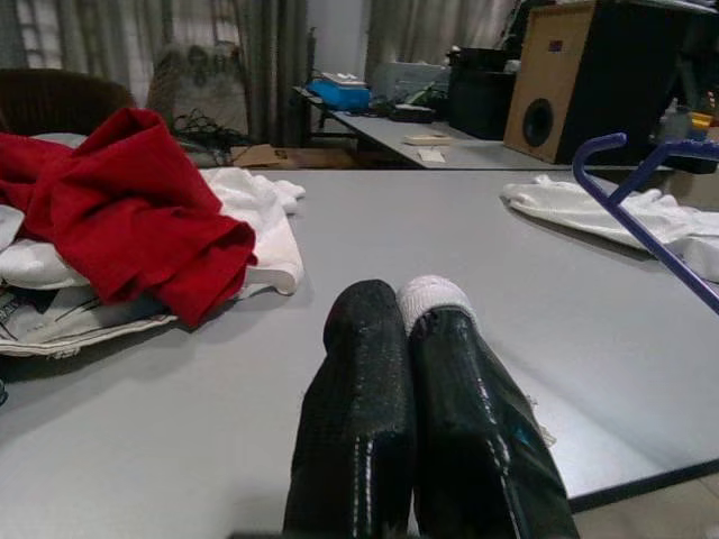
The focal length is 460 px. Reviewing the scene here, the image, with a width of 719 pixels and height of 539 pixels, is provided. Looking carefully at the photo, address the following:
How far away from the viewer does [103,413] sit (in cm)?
27.8

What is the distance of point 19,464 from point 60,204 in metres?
0.171

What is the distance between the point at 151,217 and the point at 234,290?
0.281ft

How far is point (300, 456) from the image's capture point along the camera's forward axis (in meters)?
0.060

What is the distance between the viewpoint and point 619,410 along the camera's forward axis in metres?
0.324

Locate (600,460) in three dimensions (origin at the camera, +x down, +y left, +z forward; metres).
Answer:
(0.118, -0.147, 0.281)

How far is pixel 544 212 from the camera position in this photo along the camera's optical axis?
0.665 m

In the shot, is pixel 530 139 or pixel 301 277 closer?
pixel 301 277

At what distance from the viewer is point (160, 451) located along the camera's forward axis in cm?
25.7

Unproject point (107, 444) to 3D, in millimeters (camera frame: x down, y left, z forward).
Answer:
(99, 145, 259)

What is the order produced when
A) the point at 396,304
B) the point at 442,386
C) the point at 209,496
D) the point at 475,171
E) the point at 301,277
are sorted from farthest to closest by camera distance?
the point at 475,171 → the point at 301,277 → the point at 209,496 → the point at 396,304 → the point at 442,386

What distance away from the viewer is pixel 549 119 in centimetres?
102.3

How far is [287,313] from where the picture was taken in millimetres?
395

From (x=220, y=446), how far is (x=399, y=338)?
23.0 centimetres

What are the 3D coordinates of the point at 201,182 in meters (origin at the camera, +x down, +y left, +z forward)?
(-0.083, 0.152, 0.432)

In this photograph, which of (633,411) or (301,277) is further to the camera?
(301,277)

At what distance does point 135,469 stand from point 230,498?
5.6 cm

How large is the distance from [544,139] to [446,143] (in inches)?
8.86

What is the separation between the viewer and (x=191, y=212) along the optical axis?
1.298 ft

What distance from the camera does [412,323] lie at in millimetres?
79

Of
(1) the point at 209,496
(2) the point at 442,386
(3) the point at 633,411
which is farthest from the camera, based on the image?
(3) the point at 633,411

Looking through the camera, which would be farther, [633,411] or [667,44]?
[667,44]

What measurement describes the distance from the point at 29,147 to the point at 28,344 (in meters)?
0.180
